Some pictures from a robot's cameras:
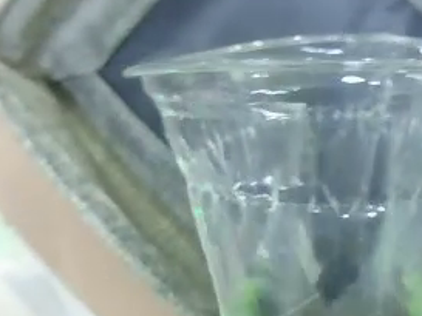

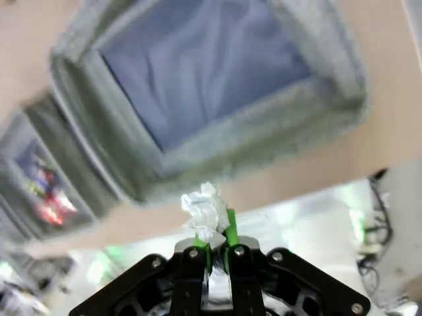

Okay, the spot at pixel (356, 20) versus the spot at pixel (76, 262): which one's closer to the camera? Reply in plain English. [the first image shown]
the spot at pixel (356, 20)
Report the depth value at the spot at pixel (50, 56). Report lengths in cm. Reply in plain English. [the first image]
Somewhere near 33.8 centimetres.
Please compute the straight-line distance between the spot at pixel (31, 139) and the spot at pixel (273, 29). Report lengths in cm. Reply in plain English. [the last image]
roughly 45.6 centimetres
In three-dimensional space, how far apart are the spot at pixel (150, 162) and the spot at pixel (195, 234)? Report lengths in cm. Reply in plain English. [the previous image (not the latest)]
My estimate is 5.1 centimetres.
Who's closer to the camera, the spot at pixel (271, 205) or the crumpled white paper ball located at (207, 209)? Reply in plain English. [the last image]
The crumpled white paper ball located at (207, 209), by the look of it.
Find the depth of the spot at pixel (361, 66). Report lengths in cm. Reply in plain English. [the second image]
Depth: 14.8 centimetres.
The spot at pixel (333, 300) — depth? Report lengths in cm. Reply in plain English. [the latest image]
I'd say 6.9 centimetres.
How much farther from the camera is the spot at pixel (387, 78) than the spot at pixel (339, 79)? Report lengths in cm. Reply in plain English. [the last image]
Around 4.1 centimetres deeper.
